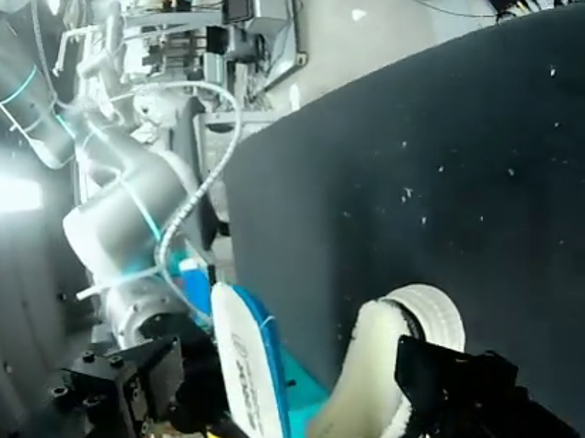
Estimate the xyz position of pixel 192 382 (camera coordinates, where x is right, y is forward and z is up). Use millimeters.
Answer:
(-81, 209, -132)

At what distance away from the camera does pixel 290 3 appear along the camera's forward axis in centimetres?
153.1

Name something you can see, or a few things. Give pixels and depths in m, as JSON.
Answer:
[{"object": "shoe", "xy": [391, 414], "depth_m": 0.165}, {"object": "insole", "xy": [247, 408], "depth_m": 0.143}]

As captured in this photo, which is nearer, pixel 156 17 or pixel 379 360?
pixel 379 360

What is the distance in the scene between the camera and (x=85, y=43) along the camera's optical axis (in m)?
3.163

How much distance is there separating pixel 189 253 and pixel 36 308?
10.657 ft

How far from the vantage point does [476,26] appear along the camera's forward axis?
0.612m

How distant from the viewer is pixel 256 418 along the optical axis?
0.449 ft

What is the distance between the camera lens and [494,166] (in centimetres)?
14.7

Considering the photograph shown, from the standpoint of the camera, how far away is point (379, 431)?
0.168 m

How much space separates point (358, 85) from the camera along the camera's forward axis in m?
0.247

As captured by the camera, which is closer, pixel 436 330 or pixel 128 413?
pixel 128 413

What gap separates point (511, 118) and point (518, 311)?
0.114 m

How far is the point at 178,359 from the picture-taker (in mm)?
97

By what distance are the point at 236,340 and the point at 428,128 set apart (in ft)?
0.597

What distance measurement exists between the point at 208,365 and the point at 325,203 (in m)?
0.202

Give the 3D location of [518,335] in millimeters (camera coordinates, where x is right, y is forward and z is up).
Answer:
(141, 136, -69)

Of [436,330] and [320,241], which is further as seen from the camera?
[320,241]
